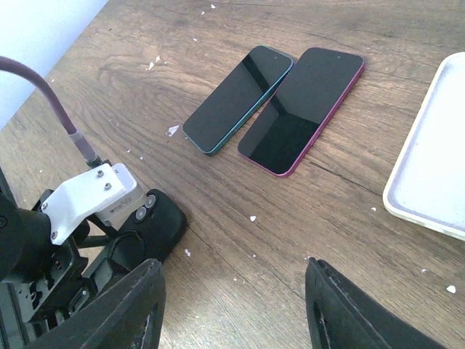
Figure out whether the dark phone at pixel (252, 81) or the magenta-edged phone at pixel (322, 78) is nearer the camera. magenta-edged phone
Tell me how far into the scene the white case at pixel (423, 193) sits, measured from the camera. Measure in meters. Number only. 0.213
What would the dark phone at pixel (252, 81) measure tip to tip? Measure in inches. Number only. 5.8
